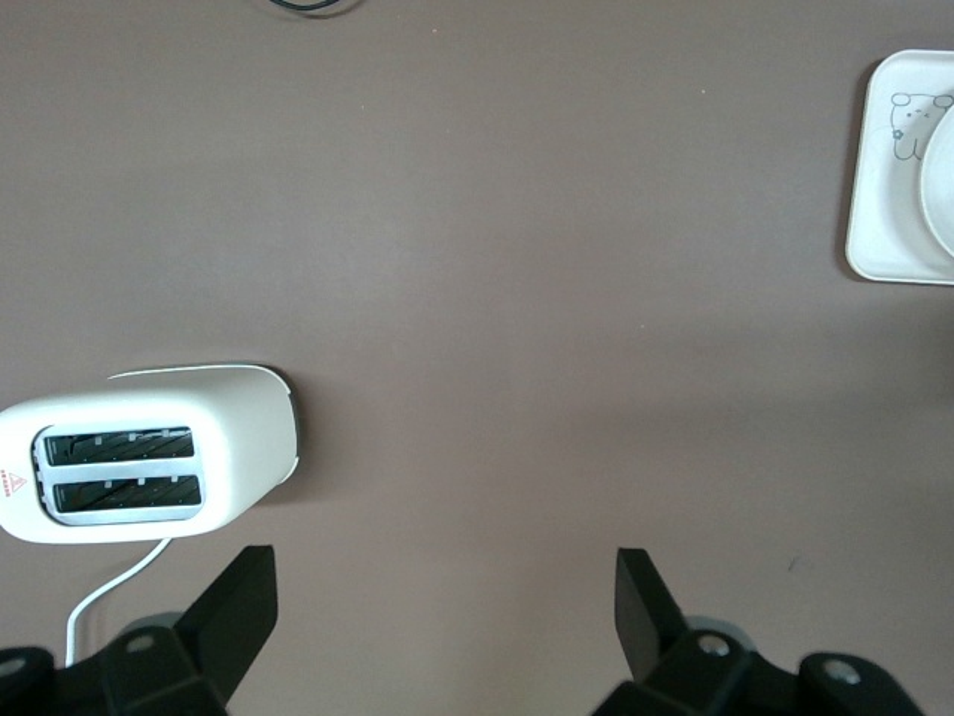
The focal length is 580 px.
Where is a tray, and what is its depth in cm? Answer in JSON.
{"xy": [892, 245], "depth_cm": 58.6}
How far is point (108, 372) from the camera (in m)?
0.630
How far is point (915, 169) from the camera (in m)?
0.578
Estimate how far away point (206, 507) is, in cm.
47.4
